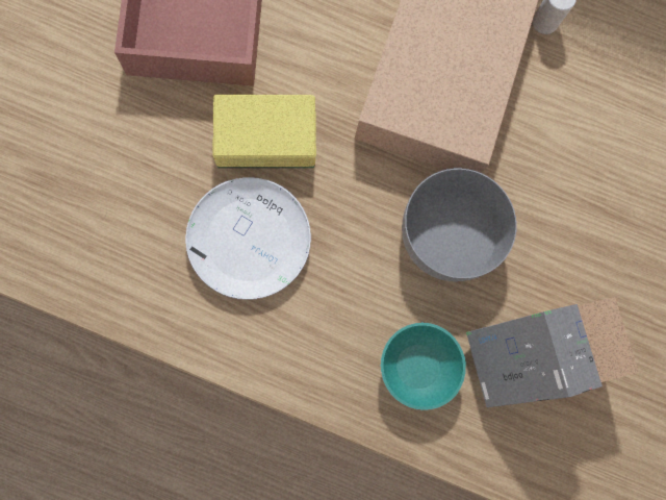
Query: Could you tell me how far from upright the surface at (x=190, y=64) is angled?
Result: 1 deg
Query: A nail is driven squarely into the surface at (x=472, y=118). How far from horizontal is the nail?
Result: 90 deg
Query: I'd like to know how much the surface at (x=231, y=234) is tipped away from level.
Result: 0 deg
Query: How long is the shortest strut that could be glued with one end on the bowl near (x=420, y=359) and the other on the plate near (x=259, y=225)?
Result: 12.1 centimeters
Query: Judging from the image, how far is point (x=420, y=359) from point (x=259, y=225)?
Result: 23.3 centimeters
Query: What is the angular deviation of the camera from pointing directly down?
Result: 12 deg
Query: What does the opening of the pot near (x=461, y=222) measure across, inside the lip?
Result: 11.8 centimeters
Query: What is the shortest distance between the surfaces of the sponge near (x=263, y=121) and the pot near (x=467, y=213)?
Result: 11.3 centimeters
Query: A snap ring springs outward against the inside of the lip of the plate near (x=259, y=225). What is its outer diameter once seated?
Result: 13.4 centimeters
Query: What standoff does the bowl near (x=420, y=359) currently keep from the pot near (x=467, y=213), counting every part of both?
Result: 5.0 centimeters
